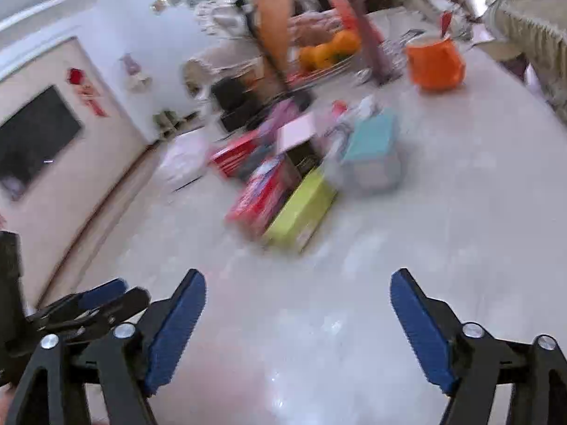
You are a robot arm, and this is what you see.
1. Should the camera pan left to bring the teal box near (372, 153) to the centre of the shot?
No.
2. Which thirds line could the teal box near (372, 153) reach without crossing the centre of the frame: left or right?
Right.
